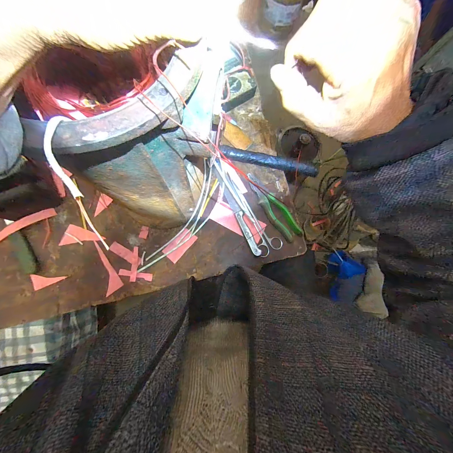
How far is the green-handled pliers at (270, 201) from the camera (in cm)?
48.3
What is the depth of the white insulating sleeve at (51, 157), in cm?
12.9
